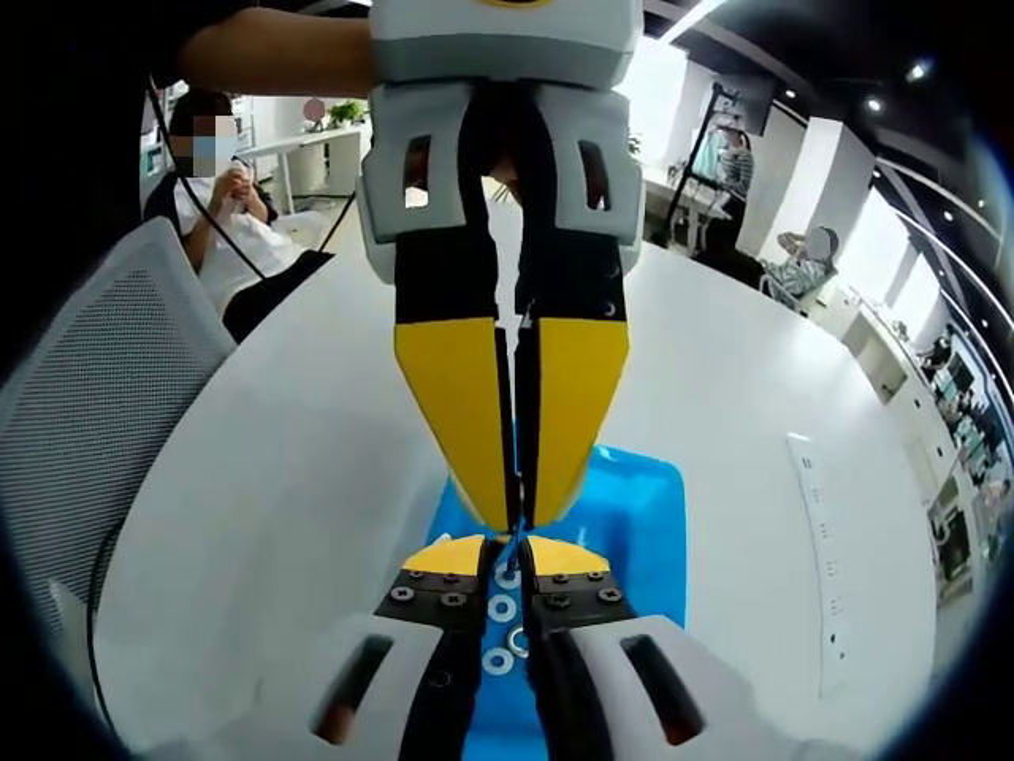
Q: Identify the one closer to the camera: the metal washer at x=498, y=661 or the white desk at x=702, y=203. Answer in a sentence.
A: When the metal washer at x=498, y=661 and the white desk at x=702, y=203 are compared by distance to the camera, the closer is the metal washer.
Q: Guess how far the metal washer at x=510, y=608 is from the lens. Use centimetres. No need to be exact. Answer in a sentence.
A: From the lens, the metal washer at x=510, y=608 is about 15 cm away.
